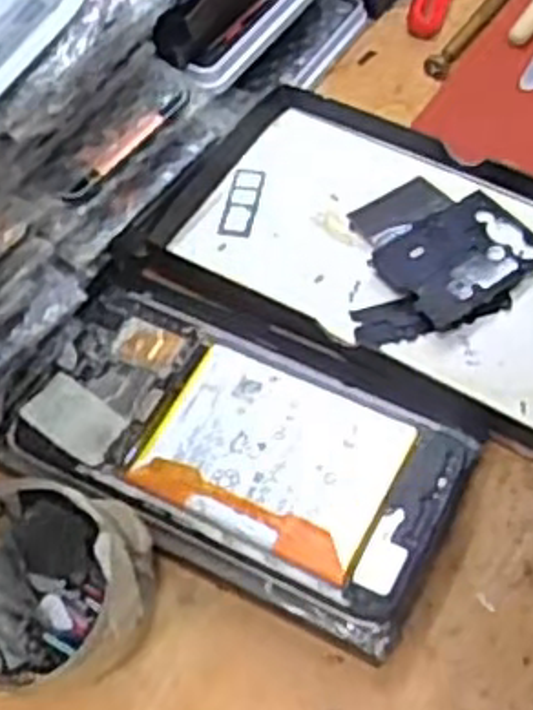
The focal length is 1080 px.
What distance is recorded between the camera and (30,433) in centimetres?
43.3

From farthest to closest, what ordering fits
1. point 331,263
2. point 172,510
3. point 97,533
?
point 331,263
point 172,510
point 97,533

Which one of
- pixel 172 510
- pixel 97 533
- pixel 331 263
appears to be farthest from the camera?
pixel 331 263

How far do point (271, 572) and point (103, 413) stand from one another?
92 millimetres

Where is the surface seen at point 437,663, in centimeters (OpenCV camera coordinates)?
(6.0, 10.7, 38.9)

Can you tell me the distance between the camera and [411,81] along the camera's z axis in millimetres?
527

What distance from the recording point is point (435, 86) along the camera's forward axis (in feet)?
1.716

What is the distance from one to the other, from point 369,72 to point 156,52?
0.134 metres

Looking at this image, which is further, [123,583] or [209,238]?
[209,238]

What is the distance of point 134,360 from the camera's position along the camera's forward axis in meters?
0.443

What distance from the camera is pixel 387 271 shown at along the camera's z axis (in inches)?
17.53

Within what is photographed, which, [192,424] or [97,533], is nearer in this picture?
[97,533]

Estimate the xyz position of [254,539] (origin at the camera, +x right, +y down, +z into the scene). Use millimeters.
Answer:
(-4, 64, 396)

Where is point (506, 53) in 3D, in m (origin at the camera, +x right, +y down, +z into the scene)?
(0.120, -0.150, 0.518)

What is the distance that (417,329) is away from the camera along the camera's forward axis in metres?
0.435

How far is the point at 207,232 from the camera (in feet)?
1.565

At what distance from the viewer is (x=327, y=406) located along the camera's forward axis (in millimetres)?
415

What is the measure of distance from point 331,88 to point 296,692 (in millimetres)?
290

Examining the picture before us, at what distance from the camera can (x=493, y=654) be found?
388mm

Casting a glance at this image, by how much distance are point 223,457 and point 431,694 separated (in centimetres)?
11.0

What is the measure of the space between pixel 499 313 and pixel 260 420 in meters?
0.107

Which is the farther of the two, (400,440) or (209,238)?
(209,238)

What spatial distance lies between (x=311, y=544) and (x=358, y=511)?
20 millimetres
